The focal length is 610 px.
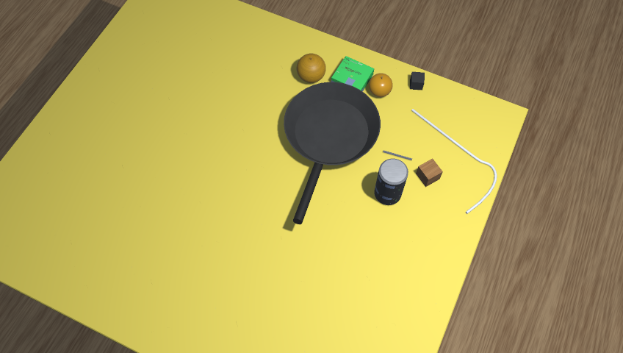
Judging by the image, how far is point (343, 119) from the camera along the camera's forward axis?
5.139ft

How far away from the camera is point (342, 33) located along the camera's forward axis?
8.170 feet

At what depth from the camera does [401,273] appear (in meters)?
1.390

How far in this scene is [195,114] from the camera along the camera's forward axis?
5.179ft

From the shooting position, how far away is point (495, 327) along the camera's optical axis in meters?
1.965

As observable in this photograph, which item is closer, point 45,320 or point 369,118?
point 369,118

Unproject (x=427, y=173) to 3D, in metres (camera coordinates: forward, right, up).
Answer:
(1.455, 0.275, 0.006)

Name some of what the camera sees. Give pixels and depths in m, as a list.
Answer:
- pan [330,129]: 1.553 m

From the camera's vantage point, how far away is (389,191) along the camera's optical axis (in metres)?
1.392

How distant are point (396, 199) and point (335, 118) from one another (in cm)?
27.6

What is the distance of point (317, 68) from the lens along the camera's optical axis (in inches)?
61.61

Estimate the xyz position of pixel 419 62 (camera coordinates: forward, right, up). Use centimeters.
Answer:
(242.7, 43.0, 45.3)

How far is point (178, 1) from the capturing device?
1.746 metres

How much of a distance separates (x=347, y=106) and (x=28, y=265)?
2.809 feet

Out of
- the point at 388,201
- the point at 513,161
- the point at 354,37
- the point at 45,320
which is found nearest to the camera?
the point at 388,201

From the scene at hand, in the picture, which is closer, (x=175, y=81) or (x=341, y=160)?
(x=341, y=160)

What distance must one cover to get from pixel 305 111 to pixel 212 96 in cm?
24.7

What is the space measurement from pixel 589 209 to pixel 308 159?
120.4cm
